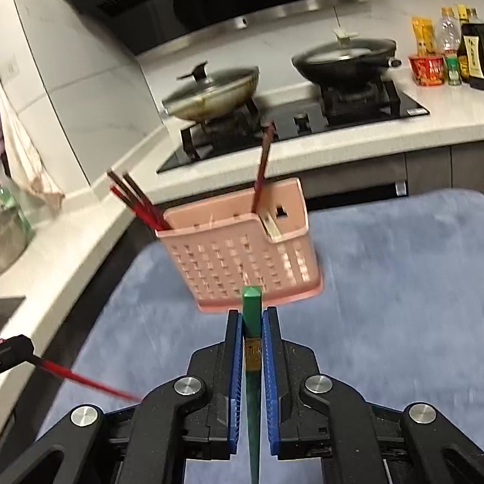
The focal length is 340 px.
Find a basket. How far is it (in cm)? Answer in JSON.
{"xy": [219, 246], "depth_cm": 40.4}
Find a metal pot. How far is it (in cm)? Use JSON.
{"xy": [348, 61], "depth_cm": 75.3}
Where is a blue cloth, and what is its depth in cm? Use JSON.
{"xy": [433, 307], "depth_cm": 36.1}
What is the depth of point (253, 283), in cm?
43.9
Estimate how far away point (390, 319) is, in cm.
37.1
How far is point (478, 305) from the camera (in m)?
0.334
